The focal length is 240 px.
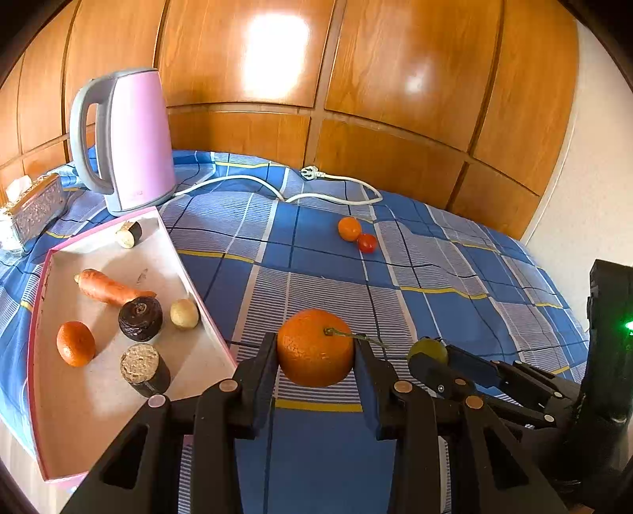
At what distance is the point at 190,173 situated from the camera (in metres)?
0.438

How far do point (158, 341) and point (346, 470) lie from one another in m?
0.179

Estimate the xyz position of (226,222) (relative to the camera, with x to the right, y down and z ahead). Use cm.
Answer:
(-12.5, -7.5, 32.3)

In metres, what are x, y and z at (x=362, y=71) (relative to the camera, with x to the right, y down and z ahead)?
(0.098, -0.413, 0.355)

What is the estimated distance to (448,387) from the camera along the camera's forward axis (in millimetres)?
116

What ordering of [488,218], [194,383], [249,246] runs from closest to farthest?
1. [194,383]
2. [249,246]
3. [488,218]

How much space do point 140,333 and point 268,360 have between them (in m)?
0.134

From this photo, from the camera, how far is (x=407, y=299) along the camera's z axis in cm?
27.9

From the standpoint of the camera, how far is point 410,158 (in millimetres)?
483

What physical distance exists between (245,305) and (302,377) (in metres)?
0.137

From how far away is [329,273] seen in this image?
28.8 cm

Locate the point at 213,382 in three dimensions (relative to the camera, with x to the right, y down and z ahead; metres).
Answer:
(-0.075, 0.079, 0.157)

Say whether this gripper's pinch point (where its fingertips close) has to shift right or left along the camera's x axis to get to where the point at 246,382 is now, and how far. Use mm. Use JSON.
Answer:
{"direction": "left", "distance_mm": 24}

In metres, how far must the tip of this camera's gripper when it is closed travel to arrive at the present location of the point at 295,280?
0.138

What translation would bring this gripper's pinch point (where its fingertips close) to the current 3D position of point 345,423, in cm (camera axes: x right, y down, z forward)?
(2.3, 7.5, 2.5)

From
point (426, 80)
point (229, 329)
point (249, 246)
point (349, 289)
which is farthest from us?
point (426, 80)

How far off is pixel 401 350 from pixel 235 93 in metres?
0.538

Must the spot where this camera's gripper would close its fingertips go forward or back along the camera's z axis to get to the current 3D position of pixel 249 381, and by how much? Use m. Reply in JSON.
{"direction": "back", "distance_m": 0.051}

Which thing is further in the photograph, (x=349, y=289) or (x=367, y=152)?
(x=367, y=152)

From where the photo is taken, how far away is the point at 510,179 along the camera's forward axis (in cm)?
48.6

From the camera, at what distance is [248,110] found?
408 mm

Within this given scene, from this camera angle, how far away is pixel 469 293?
0.313 m

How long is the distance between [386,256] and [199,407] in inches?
12.65

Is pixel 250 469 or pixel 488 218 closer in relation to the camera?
pixel 250 469

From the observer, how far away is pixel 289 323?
4.38 inches

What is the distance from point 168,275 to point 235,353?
0.121 metres

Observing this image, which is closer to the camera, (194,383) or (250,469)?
(250,469)
